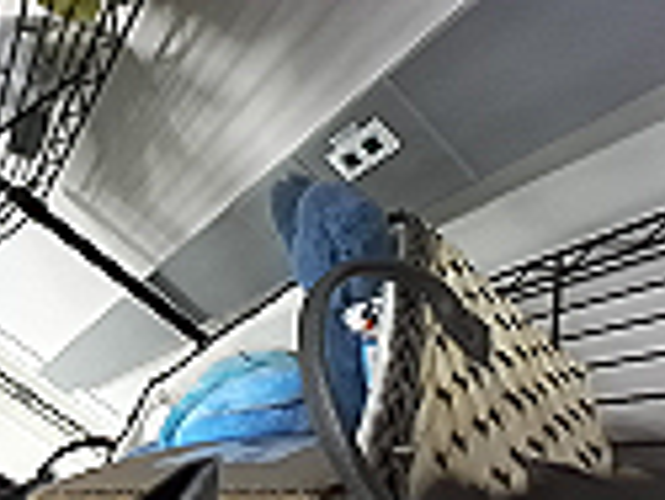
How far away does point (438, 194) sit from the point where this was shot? The camera is 47.3 cm from point (438, 194).
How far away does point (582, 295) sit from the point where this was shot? The camera is 59.4 cm from point (582, 295).
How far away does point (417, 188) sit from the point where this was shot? The camera is 47.7 cm from point (417, 188).
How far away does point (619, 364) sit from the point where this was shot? The camera is 54.8 cm from point (619, 364).
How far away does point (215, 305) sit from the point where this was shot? The camera is 79.5 cm from point (215, 305).
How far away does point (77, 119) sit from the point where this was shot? The camera is 60.1 cm from point (77, 119).
